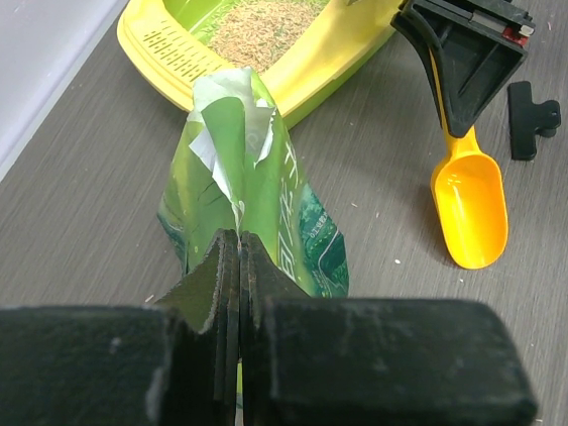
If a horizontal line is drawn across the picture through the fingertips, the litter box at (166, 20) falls above it.
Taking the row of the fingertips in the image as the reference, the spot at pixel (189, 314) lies below it.
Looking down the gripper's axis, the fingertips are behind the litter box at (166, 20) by 39 centimetres.
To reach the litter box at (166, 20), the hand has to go left.
